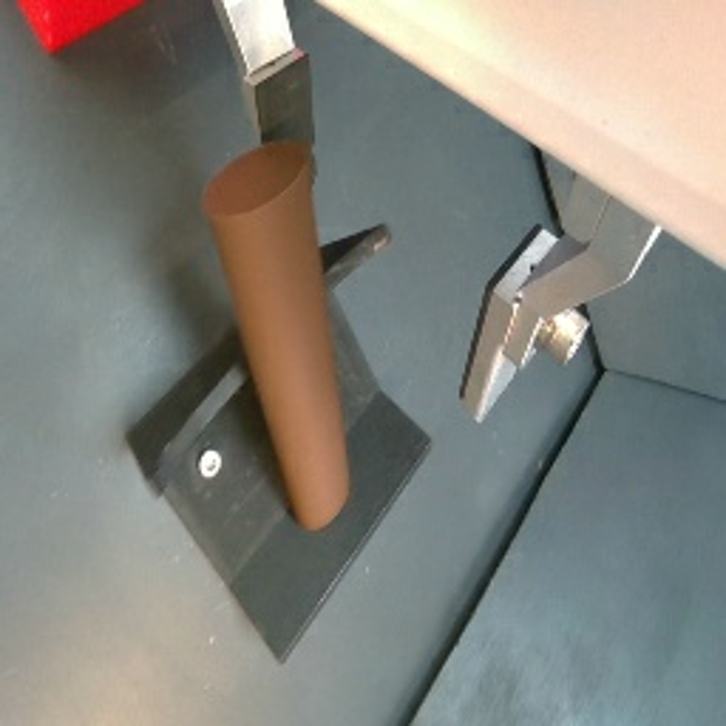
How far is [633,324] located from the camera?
385 millimetres

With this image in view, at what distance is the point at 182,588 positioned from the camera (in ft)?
0.721

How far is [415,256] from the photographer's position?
0.294 meters

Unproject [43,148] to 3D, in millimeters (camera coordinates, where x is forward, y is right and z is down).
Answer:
(185, -131, -68)

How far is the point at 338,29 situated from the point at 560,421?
0.294 m

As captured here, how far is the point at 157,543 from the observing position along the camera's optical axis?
0.698ft

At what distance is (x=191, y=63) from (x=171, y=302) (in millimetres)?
89

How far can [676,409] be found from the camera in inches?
15.41

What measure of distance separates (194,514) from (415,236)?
0.185 metres

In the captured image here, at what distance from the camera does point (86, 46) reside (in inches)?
7.57

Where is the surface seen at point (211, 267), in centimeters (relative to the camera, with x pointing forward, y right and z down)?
(22.4, -7.3, -3.6)

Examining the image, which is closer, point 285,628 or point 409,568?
point 285,628

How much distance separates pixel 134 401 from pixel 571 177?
1.104ft

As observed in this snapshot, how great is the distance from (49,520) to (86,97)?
13.9 cm

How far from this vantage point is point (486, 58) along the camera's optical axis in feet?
0.253

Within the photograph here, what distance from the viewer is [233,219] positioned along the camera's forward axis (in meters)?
0.121

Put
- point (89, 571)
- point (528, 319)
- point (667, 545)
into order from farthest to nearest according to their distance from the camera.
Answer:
point (667, 545)
point (89, 571)
point (528, 319)

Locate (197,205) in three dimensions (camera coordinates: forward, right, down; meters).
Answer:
(0.219, -0.078, -0.059)

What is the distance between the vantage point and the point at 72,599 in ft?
0.638

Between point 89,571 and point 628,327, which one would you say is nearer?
point 89,571

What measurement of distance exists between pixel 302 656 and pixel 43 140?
23.4cm

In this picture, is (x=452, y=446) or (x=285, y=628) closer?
(x=285, y=628)

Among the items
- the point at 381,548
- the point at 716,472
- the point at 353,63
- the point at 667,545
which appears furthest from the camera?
the point at 716,472
